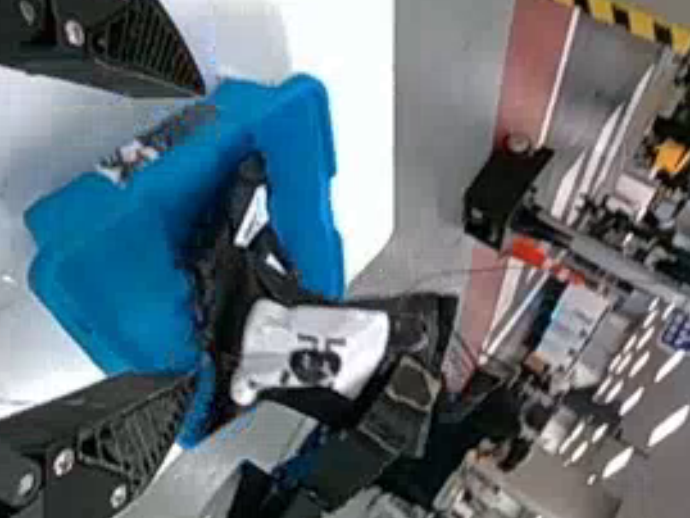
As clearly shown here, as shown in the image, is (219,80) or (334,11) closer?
(219,80)

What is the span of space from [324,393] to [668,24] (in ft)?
8.011

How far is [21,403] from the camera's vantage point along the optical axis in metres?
0.457

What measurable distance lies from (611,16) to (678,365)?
606.8 cm

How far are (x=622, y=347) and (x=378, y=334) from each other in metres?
10.041

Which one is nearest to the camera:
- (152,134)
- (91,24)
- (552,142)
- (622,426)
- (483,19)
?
(91,24)

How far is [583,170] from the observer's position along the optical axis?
222.91 inches

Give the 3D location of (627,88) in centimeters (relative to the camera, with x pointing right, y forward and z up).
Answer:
(286.9, 537.0, 173.8)

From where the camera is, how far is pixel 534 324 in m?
8.842

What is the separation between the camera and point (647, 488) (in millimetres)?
5497

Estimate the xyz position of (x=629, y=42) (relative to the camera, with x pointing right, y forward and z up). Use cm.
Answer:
(243.1, 449.4, 185.6)

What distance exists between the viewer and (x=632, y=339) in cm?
896.4

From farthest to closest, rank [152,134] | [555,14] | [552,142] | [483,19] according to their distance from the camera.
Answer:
[552,142], [555,14], [483,19], [152,134]

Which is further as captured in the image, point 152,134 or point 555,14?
point 555,14

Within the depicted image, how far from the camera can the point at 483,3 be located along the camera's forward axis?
90.93 inches

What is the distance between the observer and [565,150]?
4701mm

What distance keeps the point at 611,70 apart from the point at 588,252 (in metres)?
2.280

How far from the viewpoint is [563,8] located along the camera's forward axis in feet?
9.885

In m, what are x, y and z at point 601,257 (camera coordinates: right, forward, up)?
(1.486, 3.099, 0.007)

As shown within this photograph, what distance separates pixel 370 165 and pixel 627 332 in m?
9.733

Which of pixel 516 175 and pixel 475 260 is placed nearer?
pixel 516 175

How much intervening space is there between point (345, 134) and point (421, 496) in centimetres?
446.0

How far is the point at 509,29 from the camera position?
2.634m
